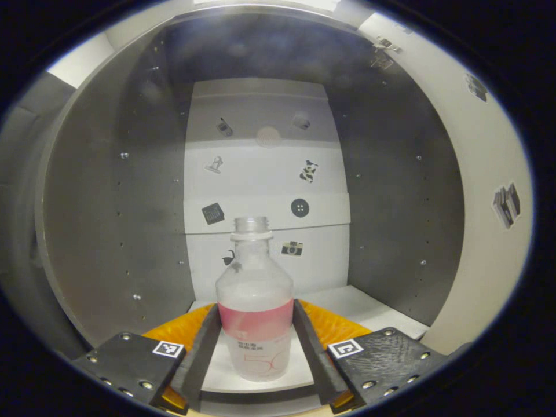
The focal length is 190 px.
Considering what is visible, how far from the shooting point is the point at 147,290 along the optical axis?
162mm

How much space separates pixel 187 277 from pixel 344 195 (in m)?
0.399

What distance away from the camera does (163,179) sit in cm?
24.9

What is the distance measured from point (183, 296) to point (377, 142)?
1.583ft

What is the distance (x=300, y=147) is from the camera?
1.335 ft

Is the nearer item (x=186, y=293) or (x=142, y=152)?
(x=142, y=152)

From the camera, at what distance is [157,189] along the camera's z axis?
0.228m

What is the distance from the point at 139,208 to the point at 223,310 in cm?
16.4

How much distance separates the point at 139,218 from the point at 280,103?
43.6 cm

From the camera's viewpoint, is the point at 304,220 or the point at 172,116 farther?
the point at 304,220

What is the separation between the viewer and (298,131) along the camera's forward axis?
1.345ft

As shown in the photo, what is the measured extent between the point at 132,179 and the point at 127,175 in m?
0.011

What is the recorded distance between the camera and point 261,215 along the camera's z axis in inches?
14.84

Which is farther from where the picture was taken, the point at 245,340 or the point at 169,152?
the point at 169,152

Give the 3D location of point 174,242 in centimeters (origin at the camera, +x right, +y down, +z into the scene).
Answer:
(-17.8, 6.8, 27.9)

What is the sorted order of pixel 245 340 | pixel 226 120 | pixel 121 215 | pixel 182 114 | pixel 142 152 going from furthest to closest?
1. pixel 226 120
2. pixel 182 114
3. pixel 142 152
4. pixel 121 215
5. pixel 245 340

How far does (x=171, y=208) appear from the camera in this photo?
0.282 meters

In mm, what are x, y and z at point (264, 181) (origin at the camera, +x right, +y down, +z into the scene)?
(-28, -64, 385)

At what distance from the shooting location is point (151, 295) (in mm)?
167

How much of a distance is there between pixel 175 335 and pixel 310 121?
50.3 cm

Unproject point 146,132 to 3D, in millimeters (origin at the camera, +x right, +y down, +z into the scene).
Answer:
(-169, -116, 180)

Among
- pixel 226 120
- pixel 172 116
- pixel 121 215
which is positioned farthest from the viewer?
pixel 226 120

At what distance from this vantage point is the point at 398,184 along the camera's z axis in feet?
0.830
